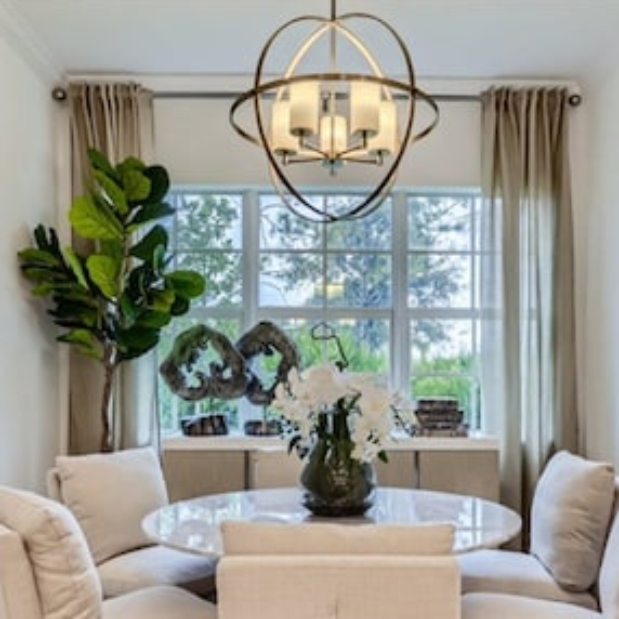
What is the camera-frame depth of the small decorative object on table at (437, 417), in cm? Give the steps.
Edge pixels: (414, 414), (464, 414)
True size across the line of sight ≈ 28.5 cm
Size in pixels = 464 - 414 = 50 px
Focal length ≈ 740 px
Depth = focal length × true size / size in pixels = 740 × 28.5 / 50 = 421.8 cm
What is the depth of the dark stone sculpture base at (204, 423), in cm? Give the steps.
Edge pixels: (180, 426), (228, 424)
True size across the line of sight ≈ 27.5 cm
Size in pixels = √((228 - 180)² + (426 - 424)²) = 48 px
Depth = focal length × true size / size in pixels = 740 × 27.5 / 48 = 424.0 cm
